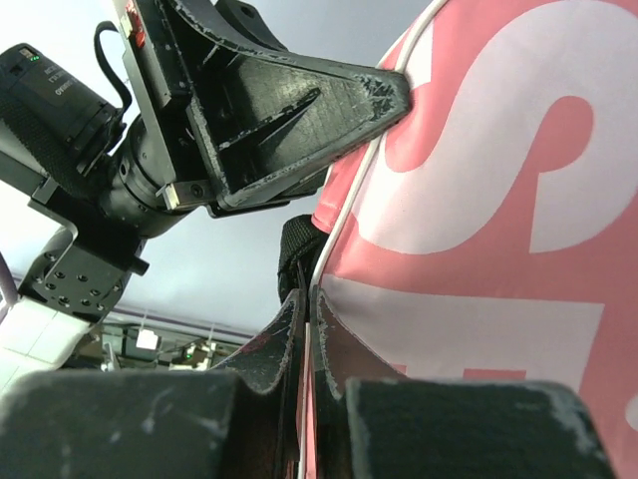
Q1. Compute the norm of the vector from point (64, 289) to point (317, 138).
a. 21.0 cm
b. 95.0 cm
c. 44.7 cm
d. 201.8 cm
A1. a. 21.0 cm

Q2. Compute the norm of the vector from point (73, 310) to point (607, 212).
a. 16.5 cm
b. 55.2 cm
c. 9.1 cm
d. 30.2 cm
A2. d. 30.2 cm

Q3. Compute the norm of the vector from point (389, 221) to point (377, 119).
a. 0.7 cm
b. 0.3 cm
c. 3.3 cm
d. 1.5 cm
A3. c. 3.3 cm

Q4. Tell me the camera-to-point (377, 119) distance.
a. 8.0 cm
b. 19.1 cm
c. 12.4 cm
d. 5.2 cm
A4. c. 12.4 cm

